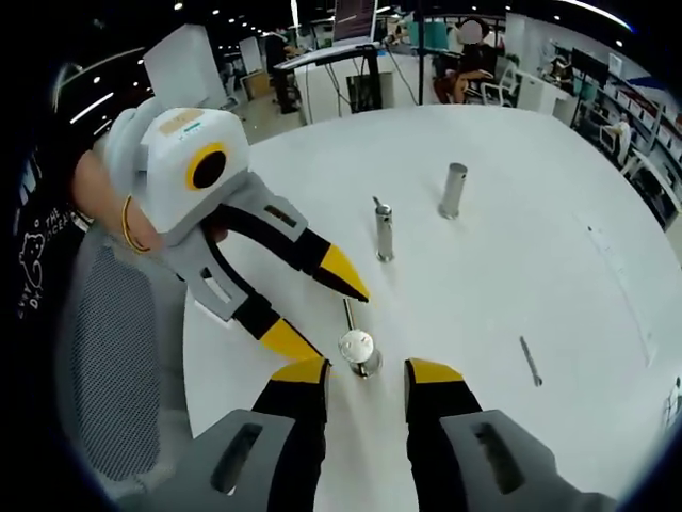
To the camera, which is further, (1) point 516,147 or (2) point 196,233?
(1) point 516,147

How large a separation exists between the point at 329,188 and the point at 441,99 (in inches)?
82.21

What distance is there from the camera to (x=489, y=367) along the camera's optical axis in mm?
149

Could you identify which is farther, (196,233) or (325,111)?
(325,111)

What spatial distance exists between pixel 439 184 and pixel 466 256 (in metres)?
0.119

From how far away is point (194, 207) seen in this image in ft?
0.332

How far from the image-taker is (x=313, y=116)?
1686 mm

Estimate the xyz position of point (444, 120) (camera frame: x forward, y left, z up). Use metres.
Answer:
(0.405, -0.199, 0.313)

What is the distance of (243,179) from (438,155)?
30.2cm

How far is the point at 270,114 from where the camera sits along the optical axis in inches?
110.29

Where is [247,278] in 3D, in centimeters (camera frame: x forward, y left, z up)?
(22.9, 11.8, -2.0)

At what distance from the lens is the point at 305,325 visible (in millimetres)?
193

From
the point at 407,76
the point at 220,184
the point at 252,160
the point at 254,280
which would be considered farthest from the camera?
the point at 407,76

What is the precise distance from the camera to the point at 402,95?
1.573 metres

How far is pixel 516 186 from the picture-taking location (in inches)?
10.44

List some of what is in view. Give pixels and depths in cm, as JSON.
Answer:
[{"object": "pin", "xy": [358, 349], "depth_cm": 11.5}]

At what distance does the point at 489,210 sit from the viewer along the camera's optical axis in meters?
0.243

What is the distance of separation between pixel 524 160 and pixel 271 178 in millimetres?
458
